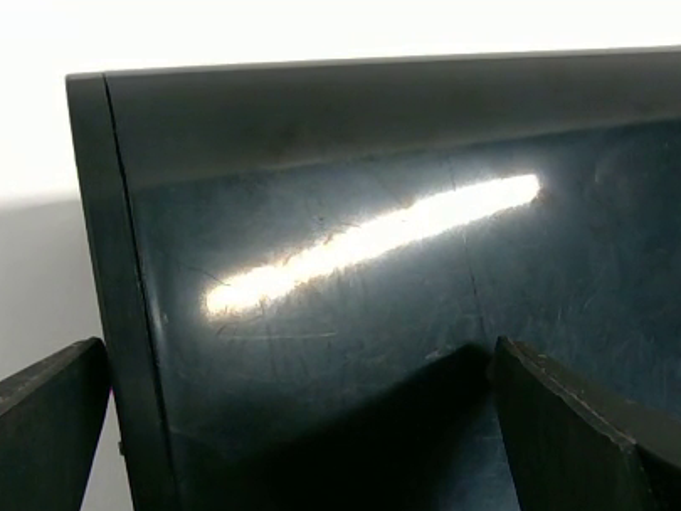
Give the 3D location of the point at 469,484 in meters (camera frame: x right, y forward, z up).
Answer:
(0.030, 0.150, -0.053)

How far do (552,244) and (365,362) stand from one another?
56 mm

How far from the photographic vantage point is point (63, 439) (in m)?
0.121

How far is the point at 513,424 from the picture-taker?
0.136 metres

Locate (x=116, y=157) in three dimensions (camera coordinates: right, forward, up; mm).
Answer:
(-46, 136, 20)

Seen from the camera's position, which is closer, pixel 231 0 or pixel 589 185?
pixel 589 185

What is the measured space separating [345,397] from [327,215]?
40mm

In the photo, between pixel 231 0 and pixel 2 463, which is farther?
pixel 231 0

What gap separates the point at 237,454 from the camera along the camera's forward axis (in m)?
0.134

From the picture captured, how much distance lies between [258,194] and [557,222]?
74 millimetres

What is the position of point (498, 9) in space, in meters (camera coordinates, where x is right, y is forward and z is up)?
(0.091, 0.384, 0.141)

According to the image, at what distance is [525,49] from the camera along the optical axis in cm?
38.7

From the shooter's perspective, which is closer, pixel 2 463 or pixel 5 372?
pixel 2 463

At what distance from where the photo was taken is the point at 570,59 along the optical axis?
0.178 m

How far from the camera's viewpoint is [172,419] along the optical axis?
0.131 metres

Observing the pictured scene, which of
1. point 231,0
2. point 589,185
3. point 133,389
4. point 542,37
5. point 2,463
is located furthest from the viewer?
point 542,37

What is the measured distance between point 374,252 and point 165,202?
0.046 metres

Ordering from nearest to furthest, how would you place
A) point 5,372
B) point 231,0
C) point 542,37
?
point 5,372
point 231,0
point 542,37

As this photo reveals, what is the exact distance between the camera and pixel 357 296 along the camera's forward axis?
146mm

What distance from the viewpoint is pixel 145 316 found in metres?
0.132

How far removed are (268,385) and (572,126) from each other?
0.326ft

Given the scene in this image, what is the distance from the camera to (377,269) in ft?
0.484

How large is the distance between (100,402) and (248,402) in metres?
0.033
